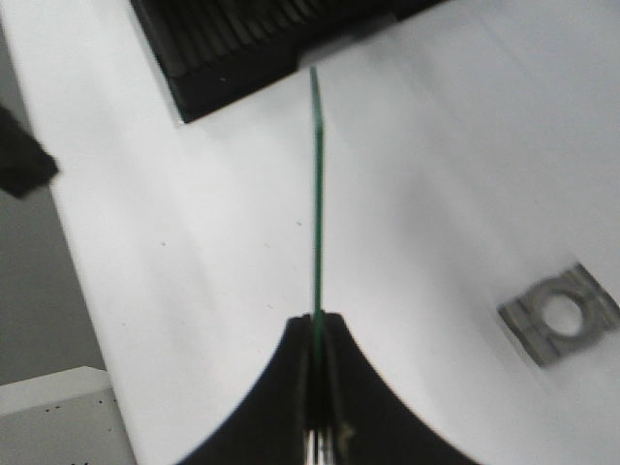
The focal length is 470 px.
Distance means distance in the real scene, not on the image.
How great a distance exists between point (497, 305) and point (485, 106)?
13.2 centimetres

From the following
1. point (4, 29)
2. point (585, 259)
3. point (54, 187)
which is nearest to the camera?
point (585, 259)

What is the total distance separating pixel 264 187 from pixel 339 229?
0.191 feet

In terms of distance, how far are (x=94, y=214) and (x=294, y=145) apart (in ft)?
0.466

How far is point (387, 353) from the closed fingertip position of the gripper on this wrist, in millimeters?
157

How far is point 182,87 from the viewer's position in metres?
0.322

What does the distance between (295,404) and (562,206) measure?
0.839 ft

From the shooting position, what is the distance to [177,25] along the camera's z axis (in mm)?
335

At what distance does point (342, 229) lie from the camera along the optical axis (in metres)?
0.294

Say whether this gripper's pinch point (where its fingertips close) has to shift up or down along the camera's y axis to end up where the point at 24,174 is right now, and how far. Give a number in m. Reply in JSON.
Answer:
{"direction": "up", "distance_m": 0.047}

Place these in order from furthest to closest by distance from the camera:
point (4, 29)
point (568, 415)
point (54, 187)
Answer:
point (4, 29) > point (54, 187) > point (568, 415)

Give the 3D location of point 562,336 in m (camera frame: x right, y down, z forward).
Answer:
(0.127, 0.059, 0.245)

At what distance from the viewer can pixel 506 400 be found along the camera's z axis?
24.7 centimetres

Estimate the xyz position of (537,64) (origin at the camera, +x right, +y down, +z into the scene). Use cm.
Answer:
(14.9, -10.5, 31.9)

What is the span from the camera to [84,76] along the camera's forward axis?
0.370 meters

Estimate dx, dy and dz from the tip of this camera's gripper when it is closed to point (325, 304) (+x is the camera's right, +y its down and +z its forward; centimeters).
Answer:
(0.6, 1.6, 16.1)

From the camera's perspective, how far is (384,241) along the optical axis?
28.8 centimetres

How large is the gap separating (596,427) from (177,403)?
0.219 m

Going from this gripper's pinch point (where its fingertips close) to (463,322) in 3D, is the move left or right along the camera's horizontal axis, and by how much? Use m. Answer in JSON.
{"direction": "right", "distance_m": 0.082}

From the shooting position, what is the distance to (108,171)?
1.094 ft

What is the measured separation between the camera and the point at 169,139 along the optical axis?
33.7 centimetres

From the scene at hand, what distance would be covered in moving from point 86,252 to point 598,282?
0.999ft

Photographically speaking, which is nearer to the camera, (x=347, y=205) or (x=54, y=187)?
(x=347, y=205)

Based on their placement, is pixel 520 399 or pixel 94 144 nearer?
pixel 520 399

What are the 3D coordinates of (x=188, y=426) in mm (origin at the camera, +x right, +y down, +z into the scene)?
(-69, 112, 262)

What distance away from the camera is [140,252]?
306 mm
